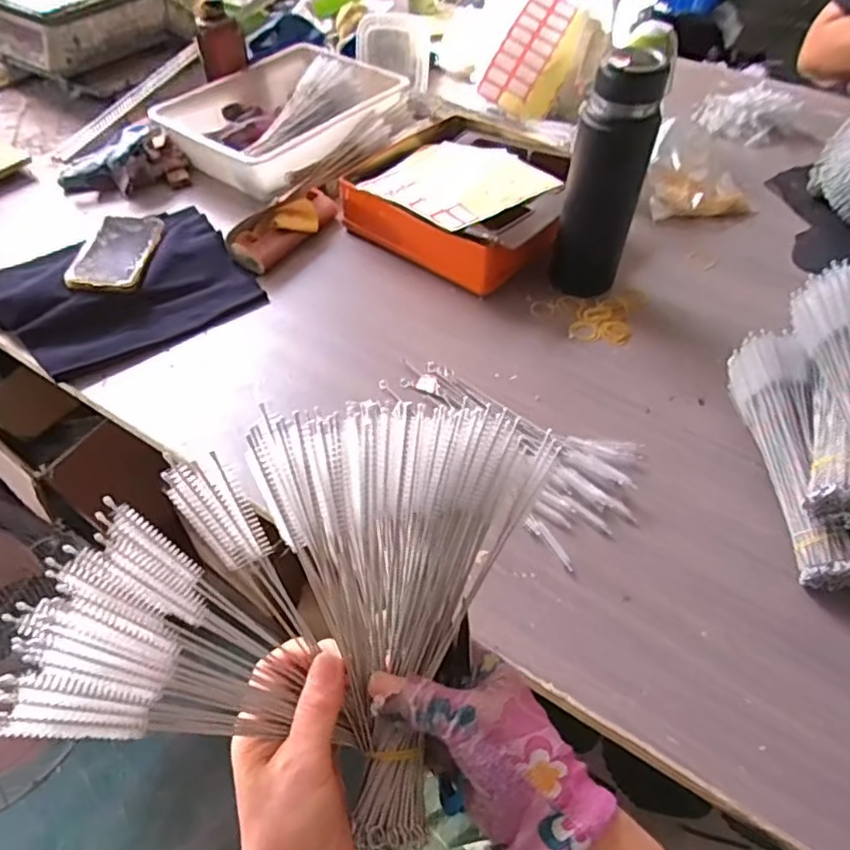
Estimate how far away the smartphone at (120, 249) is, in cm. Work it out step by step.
Opposite edges: (67, 287), (162, 219)
Real span across the line of sight ≈ 14.3 cm
Apparent span = √((162 − 67)² + (287 − 219)²) = 117 px
Focal length ≈ 610 px
Depth = focal length × real span / apparent span = 610 × 14.3 / 117 = 74.6 cm
